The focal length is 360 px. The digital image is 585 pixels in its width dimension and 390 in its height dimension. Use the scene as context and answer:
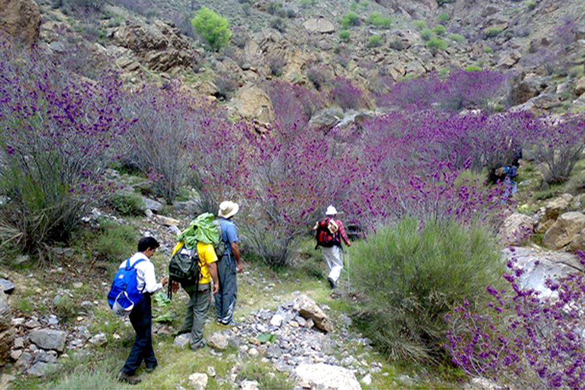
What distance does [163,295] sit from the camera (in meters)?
5.20

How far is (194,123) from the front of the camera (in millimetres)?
9719

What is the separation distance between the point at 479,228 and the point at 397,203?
2.01 m

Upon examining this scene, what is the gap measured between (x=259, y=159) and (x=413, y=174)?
145 inches

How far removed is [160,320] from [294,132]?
28.3 ft

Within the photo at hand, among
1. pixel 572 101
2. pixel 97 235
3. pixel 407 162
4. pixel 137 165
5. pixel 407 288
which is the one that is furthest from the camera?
pixel 572 101

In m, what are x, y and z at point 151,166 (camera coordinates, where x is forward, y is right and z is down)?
(9.05, -3.52, -0.71)

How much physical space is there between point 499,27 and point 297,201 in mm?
45958

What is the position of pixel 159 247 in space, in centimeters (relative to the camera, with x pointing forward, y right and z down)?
(642, -236, 93)

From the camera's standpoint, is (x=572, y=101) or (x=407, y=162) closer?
(x=407, y=162)

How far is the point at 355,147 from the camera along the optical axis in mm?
13312

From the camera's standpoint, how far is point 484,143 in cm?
1134

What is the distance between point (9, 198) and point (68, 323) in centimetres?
209

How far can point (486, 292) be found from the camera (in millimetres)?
4426

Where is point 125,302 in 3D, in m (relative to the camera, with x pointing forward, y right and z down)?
(3.51, -1.62, 1.05)

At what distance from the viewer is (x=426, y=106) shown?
69.9 feet

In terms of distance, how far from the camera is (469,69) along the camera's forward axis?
1138 inches

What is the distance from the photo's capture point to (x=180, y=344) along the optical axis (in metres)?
4.22

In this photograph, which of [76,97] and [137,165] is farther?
[137,165]

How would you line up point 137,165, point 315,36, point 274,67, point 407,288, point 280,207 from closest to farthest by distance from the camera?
1. point 407,288
2. point 280,207
3. point 137,165
4. point 274,67
5. point 315,36

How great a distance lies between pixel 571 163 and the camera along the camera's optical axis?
9.39 metres

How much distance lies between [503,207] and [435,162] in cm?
325
